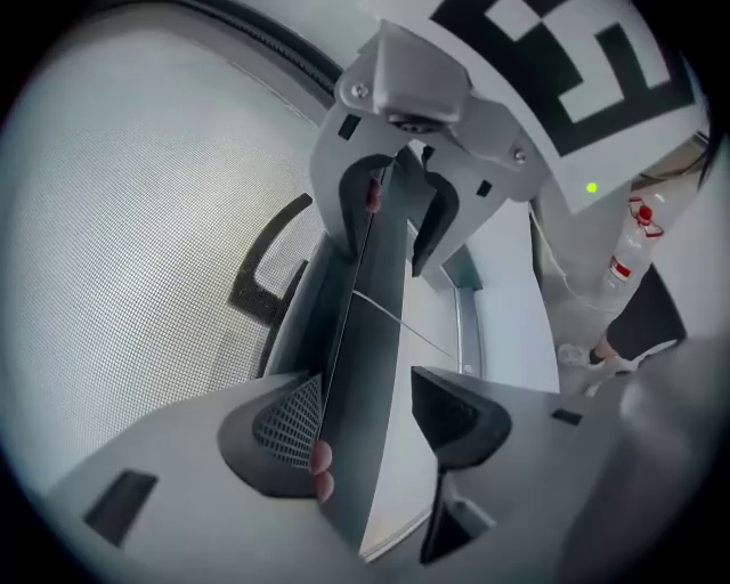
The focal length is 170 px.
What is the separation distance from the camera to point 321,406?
0.269ft

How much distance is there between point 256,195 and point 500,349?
910 millimetres

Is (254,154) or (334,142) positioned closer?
(334,142)

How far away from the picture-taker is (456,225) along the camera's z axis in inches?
3.66

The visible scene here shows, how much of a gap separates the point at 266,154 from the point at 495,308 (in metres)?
0.945

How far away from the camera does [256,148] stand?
0.574 ft

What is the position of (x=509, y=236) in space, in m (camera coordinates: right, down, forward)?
(0.535, -0.197, 0.517)

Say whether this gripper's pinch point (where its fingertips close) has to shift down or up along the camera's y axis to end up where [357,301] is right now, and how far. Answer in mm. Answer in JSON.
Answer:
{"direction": "up", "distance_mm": 45}

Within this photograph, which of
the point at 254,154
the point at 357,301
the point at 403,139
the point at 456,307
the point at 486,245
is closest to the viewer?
the point at 403,139

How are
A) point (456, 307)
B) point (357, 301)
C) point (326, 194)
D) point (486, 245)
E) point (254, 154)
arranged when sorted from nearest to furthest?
1. point (326, 194)
2. point (357, 301)
3. point (254, 154)
4. point (486, 245)
5. point (456, 307)

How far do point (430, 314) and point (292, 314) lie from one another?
0.544 metres

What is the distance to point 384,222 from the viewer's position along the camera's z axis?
6.73 inches

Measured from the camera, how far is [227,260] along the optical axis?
13.5cm

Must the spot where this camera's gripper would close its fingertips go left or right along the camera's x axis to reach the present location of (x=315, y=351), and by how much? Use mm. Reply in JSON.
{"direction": "left", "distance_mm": 36}

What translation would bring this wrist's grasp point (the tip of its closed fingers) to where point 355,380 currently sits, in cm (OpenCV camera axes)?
(-1.5, 0.6, -0.5)

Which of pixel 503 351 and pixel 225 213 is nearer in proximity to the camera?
pixel 225 213

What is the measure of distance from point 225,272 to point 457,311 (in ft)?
2.699

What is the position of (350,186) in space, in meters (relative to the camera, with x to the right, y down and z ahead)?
(-0.009, -0.062, 0.094)

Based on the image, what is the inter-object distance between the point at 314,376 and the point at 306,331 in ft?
0.086

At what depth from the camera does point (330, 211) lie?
10.3 centimetres

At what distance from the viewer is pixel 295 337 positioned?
3.47 inches

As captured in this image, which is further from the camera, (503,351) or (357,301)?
(503,351)

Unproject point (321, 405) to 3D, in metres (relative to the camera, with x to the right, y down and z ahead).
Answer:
(-0.024, 0.063, 0.082)

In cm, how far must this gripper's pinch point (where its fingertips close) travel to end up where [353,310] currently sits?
4.4

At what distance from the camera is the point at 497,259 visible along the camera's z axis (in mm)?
616

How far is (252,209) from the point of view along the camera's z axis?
16.3 cm

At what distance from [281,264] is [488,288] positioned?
92.1 centimetres
